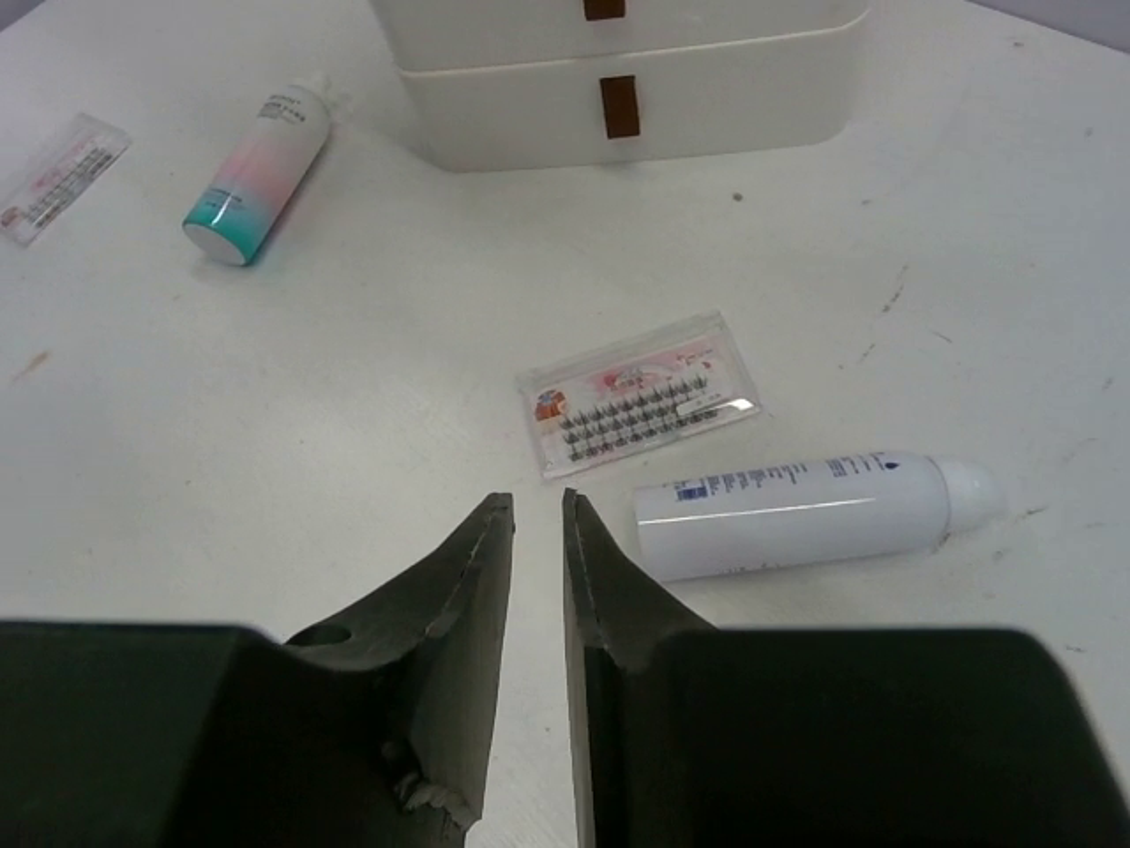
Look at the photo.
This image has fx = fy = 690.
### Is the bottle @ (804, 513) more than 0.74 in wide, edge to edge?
yes

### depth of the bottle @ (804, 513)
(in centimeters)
28.9

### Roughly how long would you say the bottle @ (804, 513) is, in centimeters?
15.2

